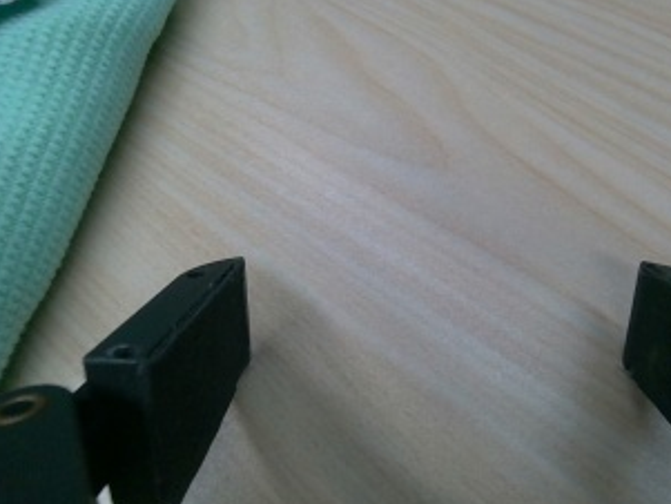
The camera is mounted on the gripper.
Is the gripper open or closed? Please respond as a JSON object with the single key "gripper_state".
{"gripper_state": "open"}
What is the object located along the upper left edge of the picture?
It is a light green, textured piece of fabric.
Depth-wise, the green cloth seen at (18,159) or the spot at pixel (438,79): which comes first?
the green cloth seen at (18,159)
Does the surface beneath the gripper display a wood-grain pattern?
Yes, the surface displays a wood-grain pattern.
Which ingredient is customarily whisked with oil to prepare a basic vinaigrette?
Vinegar
